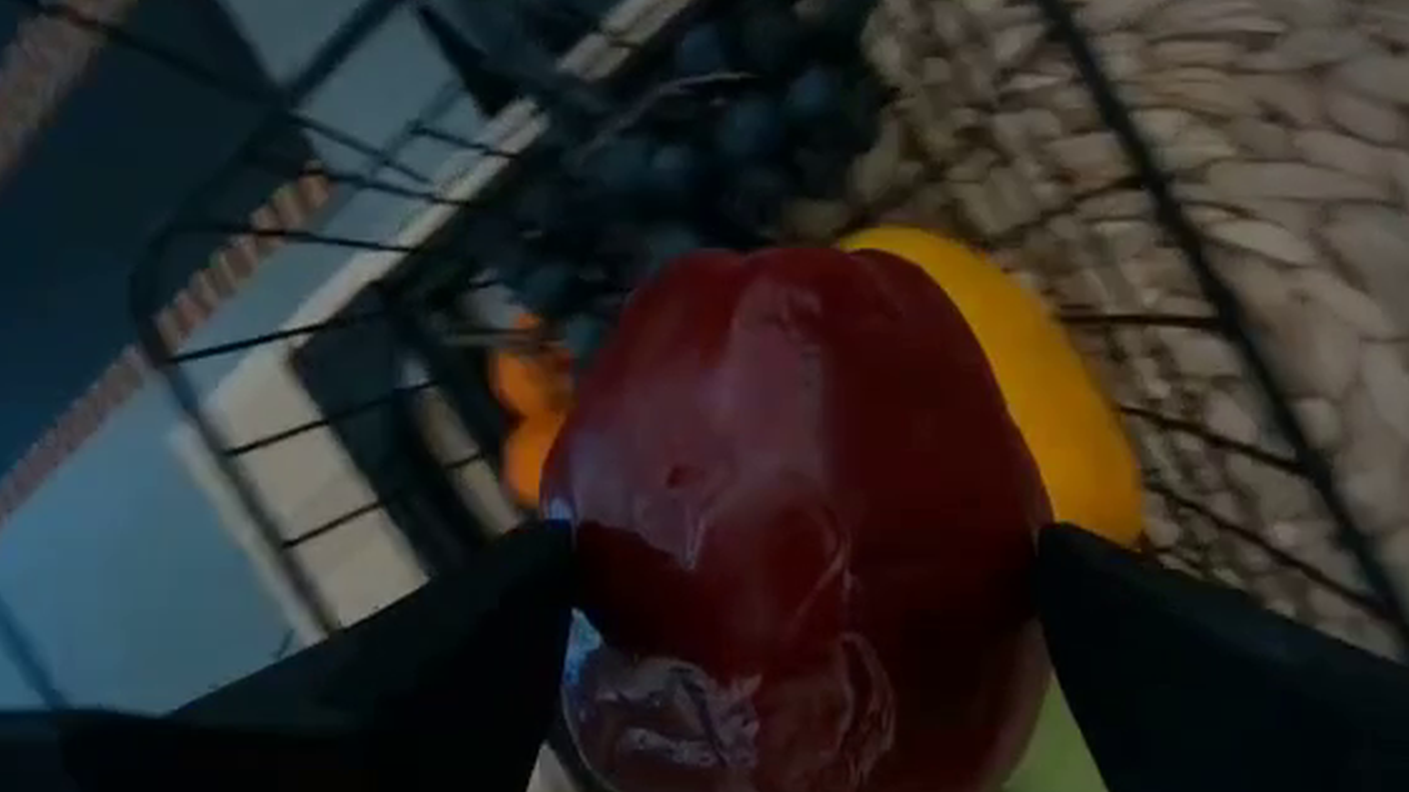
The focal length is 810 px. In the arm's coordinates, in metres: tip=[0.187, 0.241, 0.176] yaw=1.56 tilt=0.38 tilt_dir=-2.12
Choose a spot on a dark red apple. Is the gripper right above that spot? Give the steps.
Dark red apple: at (793, 482)
Going straight down, the gripper lands at: (820, 566)
Error right in the picture ≈ 0.002 m
Error up in the picture ≈ 0.016 m
Picture right, in the arm's axes = (cos(yaw), sin(yaw)) = (cos(1.56), sin(1.56)) = (0.011, 1.000)
Picture up, in the arm's axes = (-sin(yaw), cos(yaw)) = (-1.000, 0.011)
Move = error right · picture right + error up · picture up = 0.002 · (0.011, 1.000) + 0.016 · (-1.000, 0.011) = (-0.016, 0.002) m
Goal = tip + move = (0.187, 0.241) + (-0.016, 0.002) = (0.171, 0.243) m
Length of the move = √((-0.016)² + 0.002²) = 0.016 m
Lined up (within 0.02 m)? 0.016 < 0.02, so yes
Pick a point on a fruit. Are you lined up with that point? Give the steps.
Fruit: at (1059, 407)
Going straight down, the gripper lands at: (820, 566)
Error right in the picture ≈ 0.035 m
Error up in the picture ≈ 0.006 m
Picture right, in the arm's axes = (cos(yaw), sin(yaw)) = (cos(1.56), sin(1.56)) = (0.011, 1.000)
Picture up, in the arm's axes = (-sin(yaw), cos(yaw)) = (-1.000, 0.011)
Move = error right · picture right + error up · picture up = 0.035 · (0.011, 1.000) + 0.006 · (-1.000, 0.011) = (-0.006, 0.035) m
Goal = tip + move = (0.187, 0.241) + (-0.006, 0.035) = (0.181, 0.276) m
Length of the move = √((-0.006)² + 0.035²) = 0.036 m
Lined up (within 0.02 m)? 0.036 ≥ 0.02, so no
